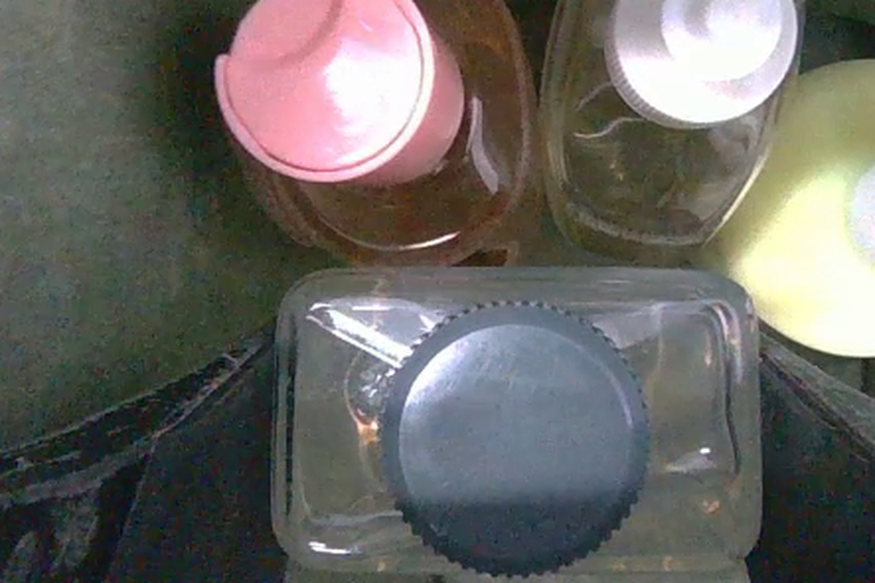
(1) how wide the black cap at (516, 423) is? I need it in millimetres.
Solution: Somewhere near 32mm.
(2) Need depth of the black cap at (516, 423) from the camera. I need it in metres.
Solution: The depth is 0.092m.
